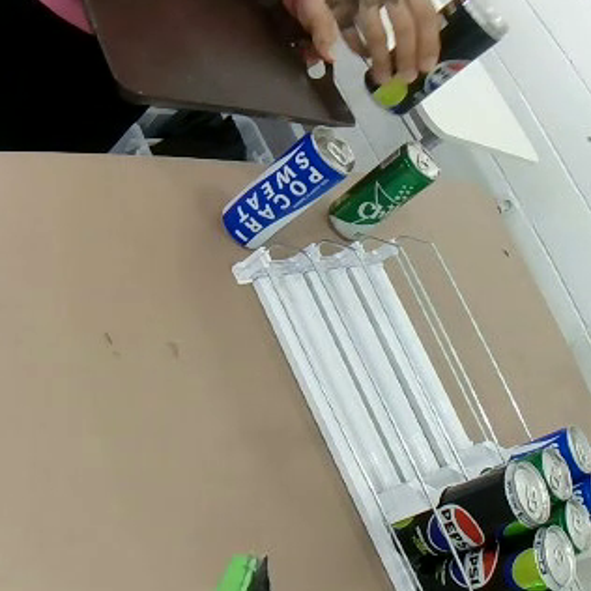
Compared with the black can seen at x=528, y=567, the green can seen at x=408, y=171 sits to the left in the photo.
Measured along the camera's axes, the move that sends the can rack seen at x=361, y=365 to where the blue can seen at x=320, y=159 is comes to 3.7 cm to the left, 17.3 cm up and 12.0 cm back.
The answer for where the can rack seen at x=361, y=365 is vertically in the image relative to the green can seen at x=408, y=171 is down.
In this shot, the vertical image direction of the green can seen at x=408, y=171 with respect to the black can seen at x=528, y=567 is up.
